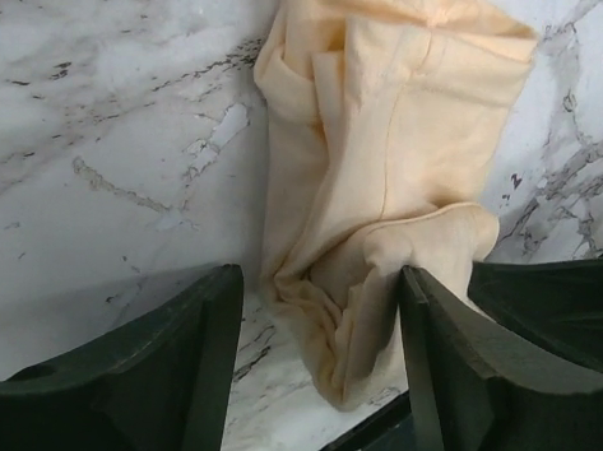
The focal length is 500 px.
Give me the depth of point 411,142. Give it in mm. 149 mm.
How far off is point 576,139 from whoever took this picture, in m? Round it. 0.25 m.
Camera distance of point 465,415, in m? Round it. 0.08 m.
